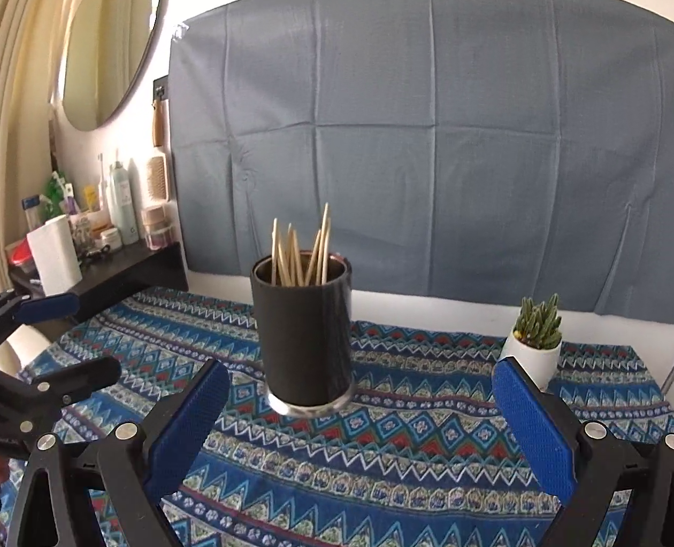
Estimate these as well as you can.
Prompt: How far off is the spot at pixel (253, 24) from whoever took this picture?
Options: 50cm | 29cm
Response: 50cm

Prompt: Give me the depth of the spot at pixel (400, 195).
Options: 12cm | 25cm | 54cm
Response: 54cm

Prompt: Guess how far the spot at pixel (190, 200) is from the lens.
Options: 70cm | 103cm
Response: 70cm

Prompt: Could you estimate how much farther the spot at pixel (436, 189) is from the camera than the spot at pixel (470, 382)?
Options: 13cm | 9cm | 6cm | 4cm
Response: 13cm

Prompt: So how far is the spot at pixel (226, 245) from the spot at pixel (400, 195)?
Options: 180cm | 85cm | 40cm | 382cm
Response: 40cm

Prompt: How far does the spot at pixel (190, 200) sit from the spot at pixel (470, 382)?
Options: 40cm | 68cm
Response: 68cm

Prompt: What's the depth to the spot at pixel (226, 245)?
Options: 7cm | 33cm | 71cm | 15cm
Response: 71cm

Prompt: Estimate the distance from the camera to the spot at pixel (114, 128).
Options: 71cm | 35cm | 50cm | 102cm
Response: 71cm

